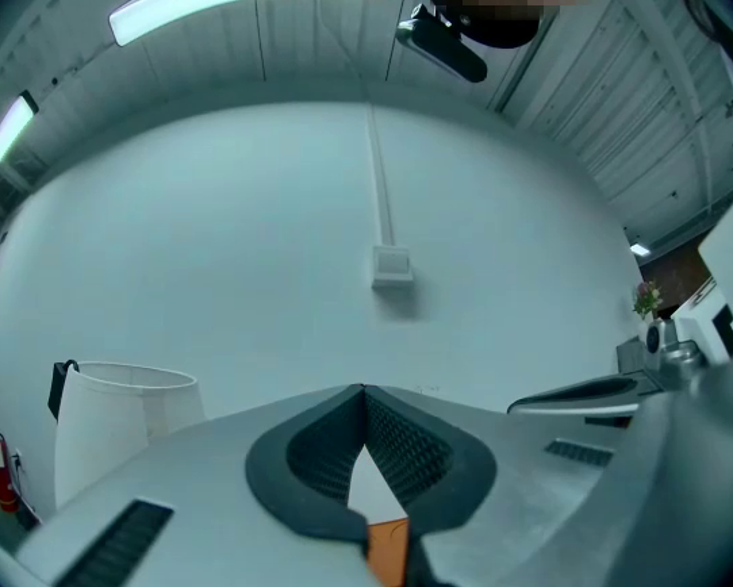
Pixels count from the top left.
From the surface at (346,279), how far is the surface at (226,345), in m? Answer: 0.29m
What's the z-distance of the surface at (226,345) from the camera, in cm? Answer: 36cm
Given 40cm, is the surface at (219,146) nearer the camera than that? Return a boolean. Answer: false
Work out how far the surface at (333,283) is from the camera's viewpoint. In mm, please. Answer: 432mm
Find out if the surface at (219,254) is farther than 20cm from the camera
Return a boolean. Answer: true
